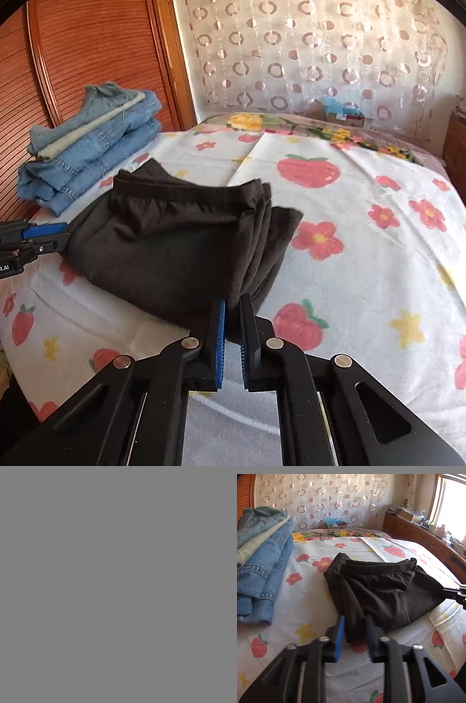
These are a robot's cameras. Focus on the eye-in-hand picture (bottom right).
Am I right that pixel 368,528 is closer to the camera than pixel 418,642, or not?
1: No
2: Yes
1
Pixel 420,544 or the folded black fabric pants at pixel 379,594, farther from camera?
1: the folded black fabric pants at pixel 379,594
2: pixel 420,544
2
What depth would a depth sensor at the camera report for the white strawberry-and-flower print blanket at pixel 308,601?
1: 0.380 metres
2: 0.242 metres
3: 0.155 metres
3
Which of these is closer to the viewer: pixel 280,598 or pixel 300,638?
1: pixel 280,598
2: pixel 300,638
2
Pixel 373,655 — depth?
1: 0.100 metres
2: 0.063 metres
2
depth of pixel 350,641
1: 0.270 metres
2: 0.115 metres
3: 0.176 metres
2
